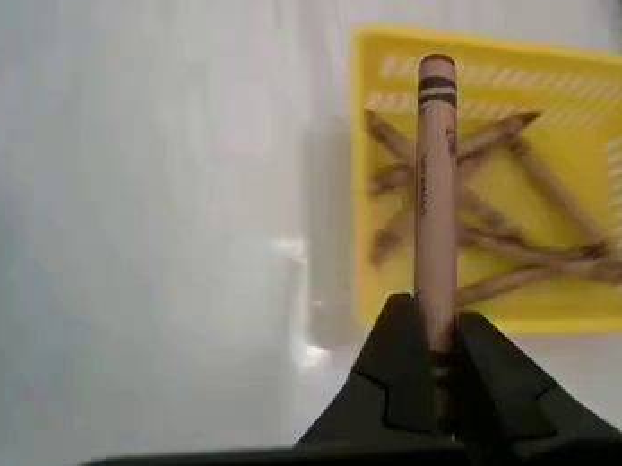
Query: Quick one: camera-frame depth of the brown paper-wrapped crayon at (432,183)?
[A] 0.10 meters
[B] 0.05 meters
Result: A
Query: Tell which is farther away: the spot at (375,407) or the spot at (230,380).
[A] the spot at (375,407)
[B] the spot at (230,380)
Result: B
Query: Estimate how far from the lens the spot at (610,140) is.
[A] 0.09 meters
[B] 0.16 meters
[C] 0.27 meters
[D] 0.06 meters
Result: C
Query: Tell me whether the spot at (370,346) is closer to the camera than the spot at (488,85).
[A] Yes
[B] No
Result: A
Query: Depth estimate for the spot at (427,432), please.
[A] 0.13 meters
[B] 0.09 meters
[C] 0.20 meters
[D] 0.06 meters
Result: D
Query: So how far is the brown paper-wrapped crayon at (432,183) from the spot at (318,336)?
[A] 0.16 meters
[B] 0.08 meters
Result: A
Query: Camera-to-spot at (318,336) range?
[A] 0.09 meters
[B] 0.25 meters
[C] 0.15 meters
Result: B
